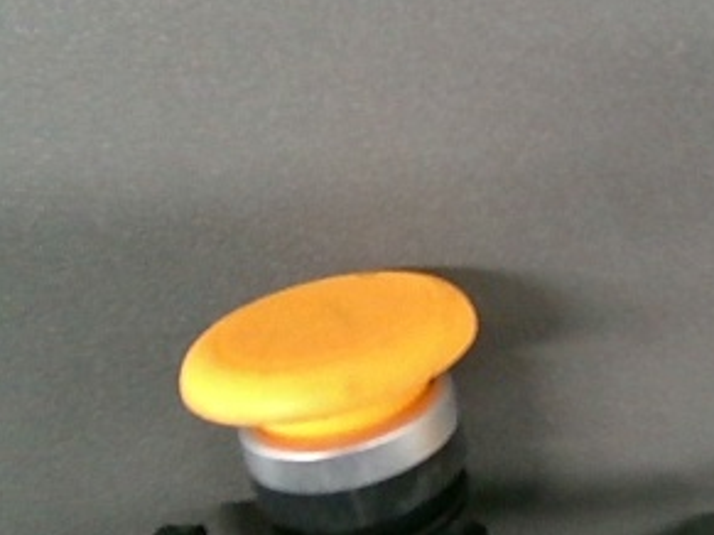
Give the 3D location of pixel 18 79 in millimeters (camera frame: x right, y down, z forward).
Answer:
(-50, -28, 150)

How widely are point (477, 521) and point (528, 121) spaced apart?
0.216ft

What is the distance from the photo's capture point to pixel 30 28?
0.482ft

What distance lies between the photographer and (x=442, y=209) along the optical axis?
14.2cm

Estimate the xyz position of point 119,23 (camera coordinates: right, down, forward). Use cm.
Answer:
(-3.4, -3.6, 14.4)

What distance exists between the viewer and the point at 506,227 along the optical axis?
0.464 feet

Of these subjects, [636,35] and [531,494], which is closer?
[636,35]

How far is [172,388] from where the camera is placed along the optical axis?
15.9cm

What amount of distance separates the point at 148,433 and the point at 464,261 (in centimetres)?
5.9

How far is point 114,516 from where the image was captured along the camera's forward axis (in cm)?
16.7

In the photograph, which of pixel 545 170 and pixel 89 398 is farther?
pixel 89 398

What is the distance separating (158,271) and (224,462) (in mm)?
33

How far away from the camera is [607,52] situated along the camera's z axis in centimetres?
13.1

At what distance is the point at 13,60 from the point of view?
0.149 metres

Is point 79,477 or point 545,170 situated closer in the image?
point 545,170

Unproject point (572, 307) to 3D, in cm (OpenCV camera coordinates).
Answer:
(3.3, 0.6, 14.3)

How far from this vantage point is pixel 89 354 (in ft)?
0.524

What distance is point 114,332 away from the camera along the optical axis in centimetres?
15.8

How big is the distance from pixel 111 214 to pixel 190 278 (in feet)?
0.050

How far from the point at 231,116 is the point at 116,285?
3.3 centimetres

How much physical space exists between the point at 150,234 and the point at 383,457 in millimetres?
53
